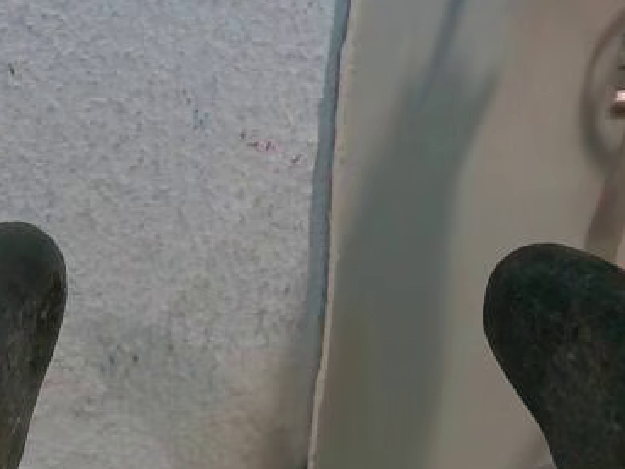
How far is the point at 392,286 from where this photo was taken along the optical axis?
19.4cm

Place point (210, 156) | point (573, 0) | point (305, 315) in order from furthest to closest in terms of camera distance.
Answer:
1. point (573, 0)
2. point (305, 315)
3. point (210, 156)

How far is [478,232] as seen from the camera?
210 mm

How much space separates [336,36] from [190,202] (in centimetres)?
5.3

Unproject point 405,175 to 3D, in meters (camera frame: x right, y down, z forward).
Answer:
(0.024, -0.016, 0.186)

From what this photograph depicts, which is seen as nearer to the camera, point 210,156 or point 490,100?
point 210,156

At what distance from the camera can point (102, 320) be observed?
145mm

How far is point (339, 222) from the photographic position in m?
0.18

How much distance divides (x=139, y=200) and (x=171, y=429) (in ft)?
0.19

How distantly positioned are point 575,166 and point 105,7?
16.1 centimetres

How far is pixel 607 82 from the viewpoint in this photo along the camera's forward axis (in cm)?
22.8

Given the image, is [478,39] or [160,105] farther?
[478,39]

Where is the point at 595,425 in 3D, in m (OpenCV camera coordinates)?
(0.032, 0.022, 0.083)

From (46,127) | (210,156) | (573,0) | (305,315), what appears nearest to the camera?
(46,127)

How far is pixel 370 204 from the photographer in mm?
181

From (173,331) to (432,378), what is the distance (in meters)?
0.09

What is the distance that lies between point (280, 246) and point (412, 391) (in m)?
0.07

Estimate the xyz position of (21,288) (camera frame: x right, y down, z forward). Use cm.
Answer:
(-3.5, 0.7, 7.9)

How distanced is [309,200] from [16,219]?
71 mm

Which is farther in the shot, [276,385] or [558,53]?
[558,53]

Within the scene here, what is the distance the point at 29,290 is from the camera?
0.08 metres

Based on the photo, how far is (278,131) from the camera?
0.16 metres

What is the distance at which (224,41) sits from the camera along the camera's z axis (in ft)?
0.48
